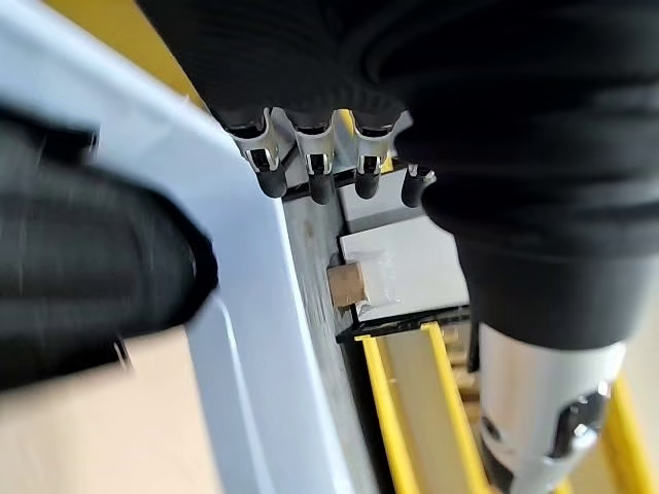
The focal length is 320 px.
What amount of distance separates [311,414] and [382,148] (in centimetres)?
25.4

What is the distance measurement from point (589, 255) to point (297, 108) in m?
0.08

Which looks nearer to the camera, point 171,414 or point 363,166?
point 363,166

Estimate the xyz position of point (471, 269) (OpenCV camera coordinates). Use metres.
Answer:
(0.027, 0.001, 0.066)

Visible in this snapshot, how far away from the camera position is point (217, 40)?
66 mm

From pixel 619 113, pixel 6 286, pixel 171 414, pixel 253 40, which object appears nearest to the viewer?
pixel 619 113

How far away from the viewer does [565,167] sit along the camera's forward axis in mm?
48

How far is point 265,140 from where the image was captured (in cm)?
13.6

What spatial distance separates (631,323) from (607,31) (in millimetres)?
46

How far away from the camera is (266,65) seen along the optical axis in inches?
2.79

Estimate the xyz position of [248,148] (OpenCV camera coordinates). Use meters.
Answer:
(-0.037, -0.050, 0.137)

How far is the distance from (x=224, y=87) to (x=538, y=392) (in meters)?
0.10

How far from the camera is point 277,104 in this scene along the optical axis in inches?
3.46

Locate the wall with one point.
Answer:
(257, 340)

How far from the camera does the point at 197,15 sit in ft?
0.20

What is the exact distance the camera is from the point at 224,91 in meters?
0.08

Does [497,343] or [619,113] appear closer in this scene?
[619,113]

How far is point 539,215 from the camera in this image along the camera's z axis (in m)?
0.05
